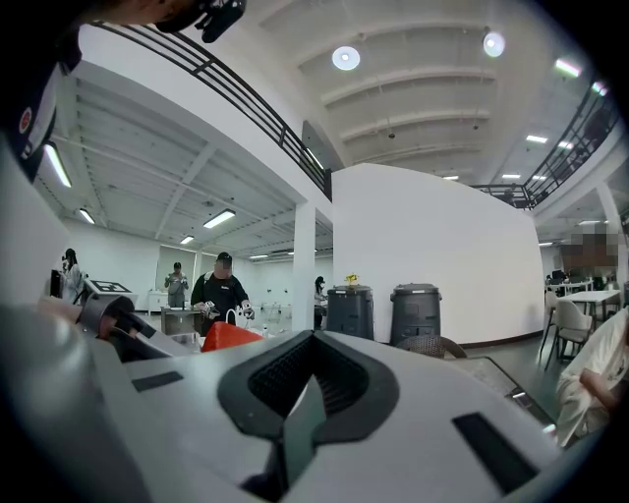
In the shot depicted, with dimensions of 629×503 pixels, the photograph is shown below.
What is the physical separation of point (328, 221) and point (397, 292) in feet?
5.711

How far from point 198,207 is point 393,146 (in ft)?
20.289

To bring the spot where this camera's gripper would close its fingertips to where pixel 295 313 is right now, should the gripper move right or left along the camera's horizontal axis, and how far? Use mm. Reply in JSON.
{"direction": "left", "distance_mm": 247}

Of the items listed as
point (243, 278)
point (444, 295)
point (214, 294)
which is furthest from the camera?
point (243, 278)

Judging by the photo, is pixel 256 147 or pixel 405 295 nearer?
pixel 256 147

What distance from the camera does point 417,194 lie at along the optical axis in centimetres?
210.6

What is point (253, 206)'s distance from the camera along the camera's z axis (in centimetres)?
256.2

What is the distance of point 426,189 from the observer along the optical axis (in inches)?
80.35

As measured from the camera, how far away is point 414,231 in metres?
2.071

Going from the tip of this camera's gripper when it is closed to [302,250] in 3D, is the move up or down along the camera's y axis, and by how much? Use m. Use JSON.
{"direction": "up", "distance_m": 0.131}

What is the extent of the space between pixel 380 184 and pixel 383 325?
2.436m

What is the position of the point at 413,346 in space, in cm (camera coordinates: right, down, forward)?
(70.2, 64.6, 84.9)

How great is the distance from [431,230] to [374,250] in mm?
968

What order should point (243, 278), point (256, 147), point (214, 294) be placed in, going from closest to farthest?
point (256, 147) < point (214, 294) < point (243, 278)

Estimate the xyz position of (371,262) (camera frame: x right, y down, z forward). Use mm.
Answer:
(932, 112, 2335)

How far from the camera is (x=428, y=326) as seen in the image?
4.026 feet

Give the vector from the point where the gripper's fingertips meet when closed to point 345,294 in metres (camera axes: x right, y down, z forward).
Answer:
(0.366, 0.400, 1.595)

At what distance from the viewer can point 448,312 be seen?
5.383 feet

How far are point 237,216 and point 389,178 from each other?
312.8 cm

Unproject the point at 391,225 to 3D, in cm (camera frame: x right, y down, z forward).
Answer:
(126.2, -50.3, 225.8)

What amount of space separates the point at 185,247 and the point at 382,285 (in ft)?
20.416

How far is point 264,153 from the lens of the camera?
4.417 ft

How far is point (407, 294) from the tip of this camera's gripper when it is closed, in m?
1.676

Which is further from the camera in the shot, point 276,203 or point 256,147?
point 276,203

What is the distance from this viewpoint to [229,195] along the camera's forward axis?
212.5 centimetres

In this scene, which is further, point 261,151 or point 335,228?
point 335,228

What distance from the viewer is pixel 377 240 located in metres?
2.341
